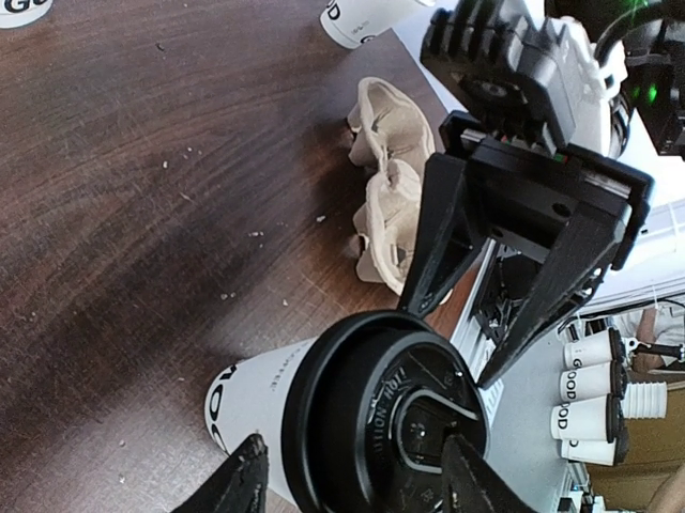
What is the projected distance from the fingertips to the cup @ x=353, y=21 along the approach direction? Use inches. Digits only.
13.8

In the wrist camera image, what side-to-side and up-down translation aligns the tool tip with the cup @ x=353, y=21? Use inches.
0.1 left, 7.7 up

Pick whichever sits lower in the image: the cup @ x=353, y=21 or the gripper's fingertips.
the gripper's fingertips

